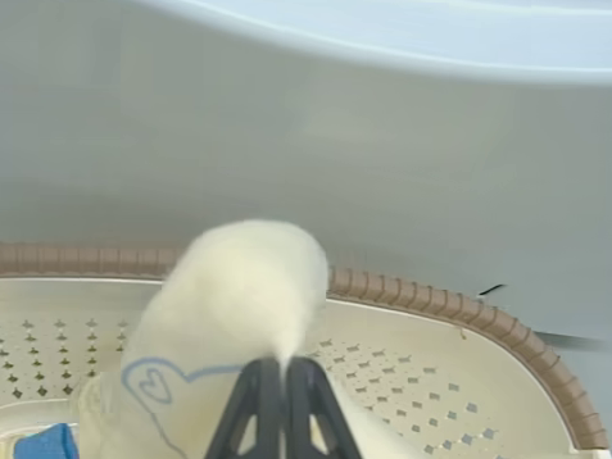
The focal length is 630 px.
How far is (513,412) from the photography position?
26.0 centimetres

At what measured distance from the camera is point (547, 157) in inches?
7.97

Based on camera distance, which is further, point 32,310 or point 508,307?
point 508,307

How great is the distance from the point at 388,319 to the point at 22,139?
146mm

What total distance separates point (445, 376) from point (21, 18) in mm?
211

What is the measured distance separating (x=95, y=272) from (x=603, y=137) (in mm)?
165

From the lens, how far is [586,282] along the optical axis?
0.314m

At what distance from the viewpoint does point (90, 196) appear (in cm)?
22.4

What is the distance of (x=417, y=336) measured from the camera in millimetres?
255

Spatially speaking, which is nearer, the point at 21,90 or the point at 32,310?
the point at 21,90

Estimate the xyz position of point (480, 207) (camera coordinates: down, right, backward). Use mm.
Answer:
(-8, 65, -234)

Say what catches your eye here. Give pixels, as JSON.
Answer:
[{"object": "clothes", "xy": [240, 281]}]

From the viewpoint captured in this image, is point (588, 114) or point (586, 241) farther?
point (586, 241)

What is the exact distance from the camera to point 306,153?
198mm

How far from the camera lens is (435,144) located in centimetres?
19.5

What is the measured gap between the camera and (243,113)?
17.9 centimetres

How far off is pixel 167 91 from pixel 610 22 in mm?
118

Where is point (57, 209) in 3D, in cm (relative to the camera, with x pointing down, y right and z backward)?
(-0.7, -9.3, -23.4)
